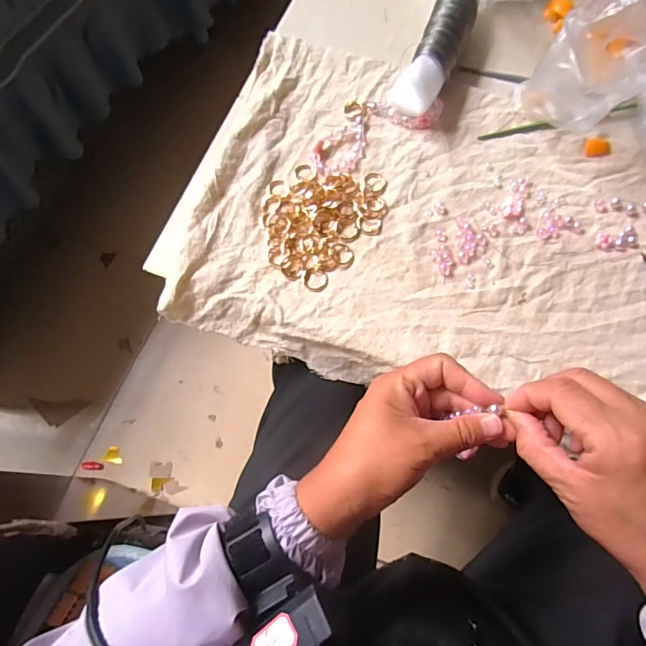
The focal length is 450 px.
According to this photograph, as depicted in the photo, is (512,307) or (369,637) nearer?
(369,637)

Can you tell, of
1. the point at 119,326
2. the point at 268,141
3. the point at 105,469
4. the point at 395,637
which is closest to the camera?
the point at 395,637

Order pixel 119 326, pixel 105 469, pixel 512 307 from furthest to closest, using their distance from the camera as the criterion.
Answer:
1. pixel 119 326
2. pixel 105 469
3. pixel 512 307

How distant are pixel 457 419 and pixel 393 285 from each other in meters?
0.161

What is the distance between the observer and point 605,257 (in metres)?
0.410

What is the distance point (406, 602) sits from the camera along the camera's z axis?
1.090 feet

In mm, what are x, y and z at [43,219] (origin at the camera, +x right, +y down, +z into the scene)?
(-552, -202, 980)

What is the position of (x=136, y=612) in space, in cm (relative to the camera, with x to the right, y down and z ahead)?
(-11.0, 17.4, 27.2)

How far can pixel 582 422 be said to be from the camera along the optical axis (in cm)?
23.3

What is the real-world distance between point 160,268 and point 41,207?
0.688 meters

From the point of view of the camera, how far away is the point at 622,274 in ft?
1.323

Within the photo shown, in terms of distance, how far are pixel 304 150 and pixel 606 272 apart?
31.5cm

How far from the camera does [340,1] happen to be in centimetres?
52.8

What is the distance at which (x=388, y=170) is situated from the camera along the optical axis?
452 millimetres

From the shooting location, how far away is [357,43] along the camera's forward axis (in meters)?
0.505

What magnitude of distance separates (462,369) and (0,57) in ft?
2.711

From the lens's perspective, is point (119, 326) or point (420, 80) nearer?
point (420, 80)

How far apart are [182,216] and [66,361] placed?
68.8 cm

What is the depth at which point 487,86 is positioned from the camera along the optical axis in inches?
18.94

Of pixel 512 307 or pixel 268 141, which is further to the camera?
pixel 268 141

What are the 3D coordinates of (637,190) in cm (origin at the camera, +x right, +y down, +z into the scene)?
(31.4, -13.1, 43.0)

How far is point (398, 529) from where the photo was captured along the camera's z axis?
2.665 ft

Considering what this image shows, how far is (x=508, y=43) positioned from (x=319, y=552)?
547mm
